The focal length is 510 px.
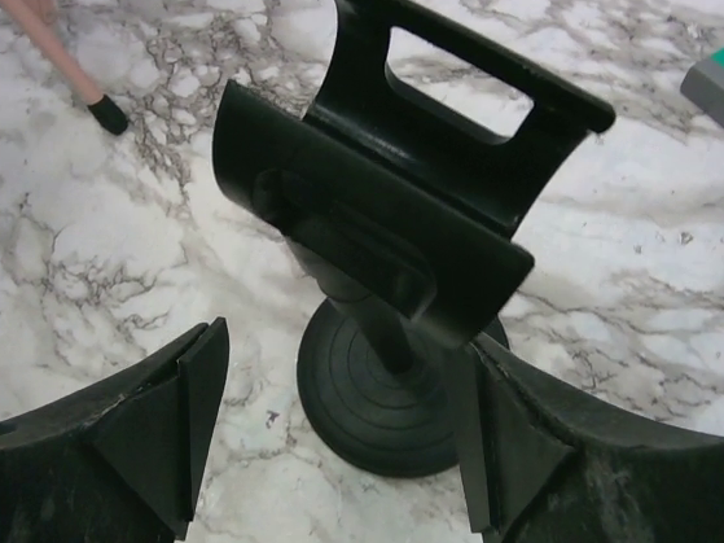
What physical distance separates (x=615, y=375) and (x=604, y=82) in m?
0.187

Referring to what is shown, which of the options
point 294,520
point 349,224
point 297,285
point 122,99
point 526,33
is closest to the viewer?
point 349,224

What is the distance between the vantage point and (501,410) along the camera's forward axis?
91 mm

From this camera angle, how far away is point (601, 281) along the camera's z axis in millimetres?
272

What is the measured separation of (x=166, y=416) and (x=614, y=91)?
1.071ft

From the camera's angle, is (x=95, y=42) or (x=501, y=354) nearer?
(x=501, y=354)

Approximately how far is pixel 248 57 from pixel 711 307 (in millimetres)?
351

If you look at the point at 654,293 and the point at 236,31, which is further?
the point at 236,31

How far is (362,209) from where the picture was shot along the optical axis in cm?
6.9

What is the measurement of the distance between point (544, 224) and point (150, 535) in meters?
0.257

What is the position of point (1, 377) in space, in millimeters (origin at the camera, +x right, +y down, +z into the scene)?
(-231, 68, 320)

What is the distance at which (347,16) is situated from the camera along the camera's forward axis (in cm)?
8.0

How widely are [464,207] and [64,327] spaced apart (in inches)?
12.63

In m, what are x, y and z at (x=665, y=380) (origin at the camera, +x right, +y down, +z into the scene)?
(0.148, 0.053, 0.248)

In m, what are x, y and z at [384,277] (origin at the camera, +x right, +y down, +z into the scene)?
(0.003, 0.001, 0.078)

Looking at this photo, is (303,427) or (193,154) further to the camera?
(193,154)

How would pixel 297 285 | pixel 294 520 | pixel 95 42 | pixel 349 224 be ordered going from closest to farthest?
pixel 349 224
pixel 294 520
pixel 297 285
pixel 95 42

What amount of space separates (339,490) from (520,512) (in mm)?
192

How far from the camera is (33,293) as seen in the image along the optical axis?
34.1 centimetres

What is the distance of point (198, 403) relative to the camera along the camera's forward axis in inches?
4.72

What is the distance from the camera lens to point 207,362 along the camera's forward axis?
12.8 cm

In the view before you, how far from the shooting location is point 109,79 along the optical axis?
41.2cm

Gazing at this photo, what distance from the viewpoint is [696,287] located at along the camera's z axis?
26.2 cm
